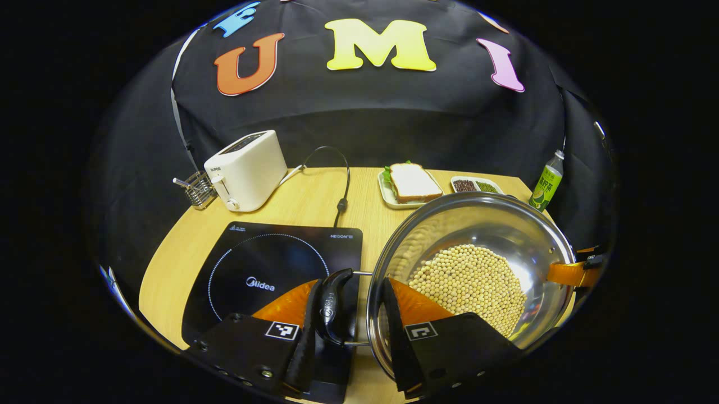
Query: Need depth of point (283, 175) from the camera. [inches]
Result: approx. 18.6 inches
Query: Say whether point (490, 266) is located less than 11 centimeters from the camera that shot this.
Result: no
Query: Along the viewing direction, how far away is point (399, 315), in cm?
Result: approx. 8.0 centimeters
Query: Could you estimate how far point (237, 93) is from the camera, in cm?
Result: approx. 38.3 centimeters
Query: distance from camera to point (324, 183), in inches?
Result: approx. 17.8 inches
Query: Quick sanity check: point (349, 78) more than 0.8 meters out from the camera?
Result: no
